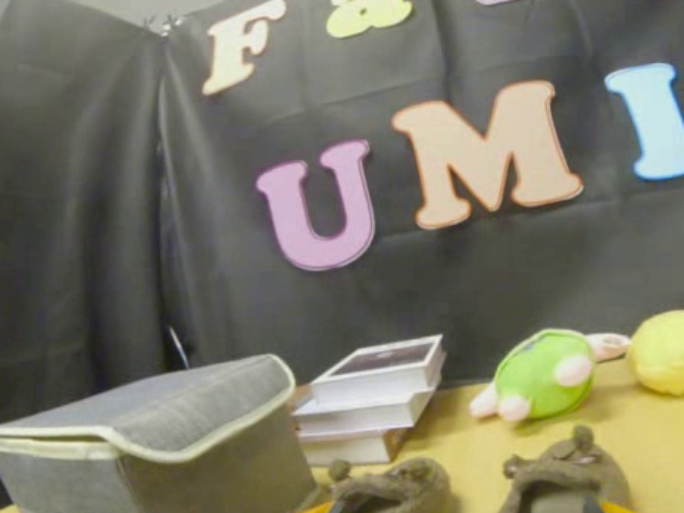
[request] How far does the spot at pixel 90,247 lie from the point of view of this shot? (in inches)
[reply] About 44.7 inches
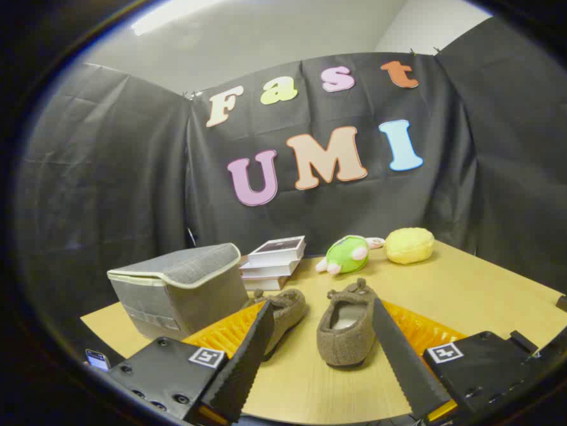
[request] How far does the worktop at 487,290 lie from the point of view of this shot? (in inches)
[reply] About 9.5 inches
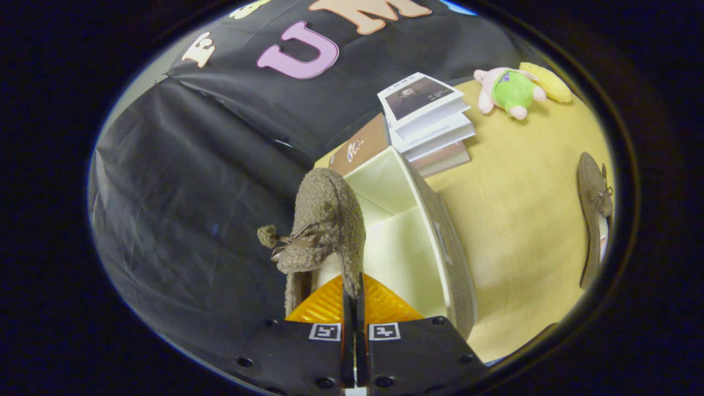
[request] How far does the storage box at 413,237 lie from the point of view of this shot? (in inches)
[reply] About 12.0 inches
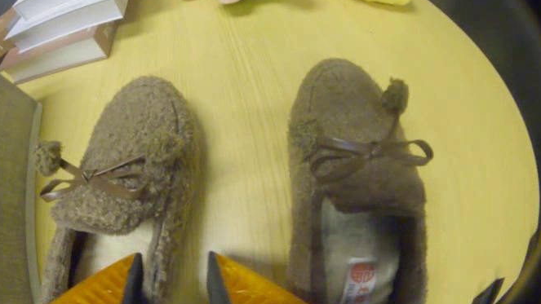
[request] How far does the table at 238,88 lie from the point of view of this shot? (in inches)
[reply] About 9.6 inches
